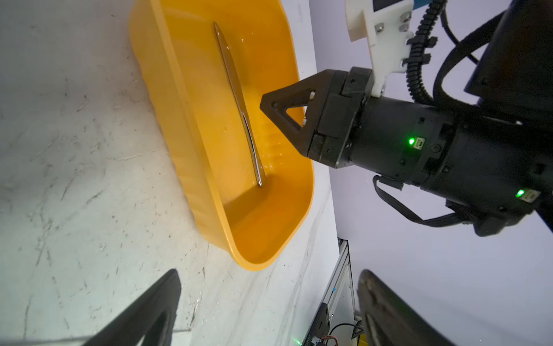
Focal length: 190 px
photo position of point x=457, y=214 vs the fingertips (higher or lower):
Higher
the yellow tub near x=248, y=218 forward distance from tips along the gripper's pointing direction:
5.2 inches
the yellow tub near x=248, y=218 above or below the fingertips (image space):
Above
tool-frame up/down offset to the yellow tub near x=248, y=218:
2.8 inches down
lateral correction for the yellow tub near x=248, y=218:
Left
